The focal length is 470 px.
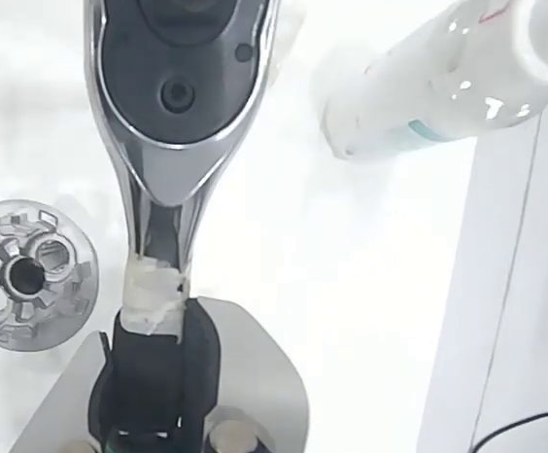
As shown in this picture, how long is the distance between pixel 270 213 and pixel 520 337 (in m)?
0.88

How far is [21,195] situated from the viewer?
21.0cm

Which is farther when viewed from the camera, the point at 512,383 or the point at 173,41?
the point at 512,383

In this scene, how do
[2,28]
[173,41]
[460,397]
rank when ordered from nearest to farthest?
[173,41] < [2,28] < [460,397]

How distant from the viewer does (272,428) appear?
8.8cm

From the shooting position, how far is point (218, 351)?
9.8cm

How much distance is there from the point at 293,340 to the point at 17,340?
136 millimetres

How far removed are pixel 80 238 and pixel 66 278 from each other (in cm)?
1.6

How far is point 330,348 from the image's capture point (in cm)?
24.7

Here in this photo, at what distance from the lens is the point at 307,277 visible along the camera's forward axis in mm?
242

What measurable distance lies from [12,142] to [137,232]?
0.499 feet

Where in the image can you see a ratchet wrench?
[185, 44]

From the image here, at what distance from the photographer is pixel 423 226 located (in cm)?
25.4

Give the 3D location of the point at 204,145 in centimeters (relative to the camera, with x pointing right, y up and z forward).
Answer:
(-1.4, 1.5, 9.3)

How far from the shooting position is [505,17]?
0.13 metres

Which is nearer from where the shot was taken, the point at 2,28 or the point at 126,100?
the point at 126,100

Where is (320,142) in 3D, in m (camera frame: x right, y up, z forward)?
(0.020, 0.037, 0.240)

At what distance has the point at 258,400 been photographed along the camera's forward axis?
0.299ft
